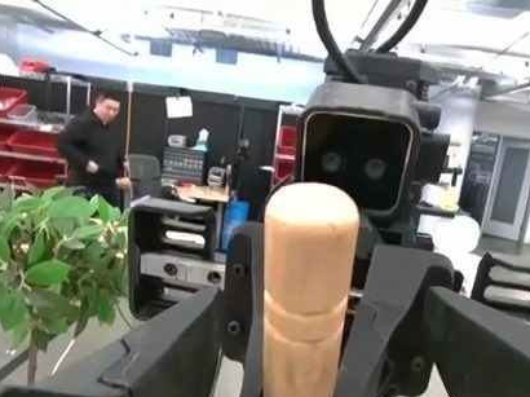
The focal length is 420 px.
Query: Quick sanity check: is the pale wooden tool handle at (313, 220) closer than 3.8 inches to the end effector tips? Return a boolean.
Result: true
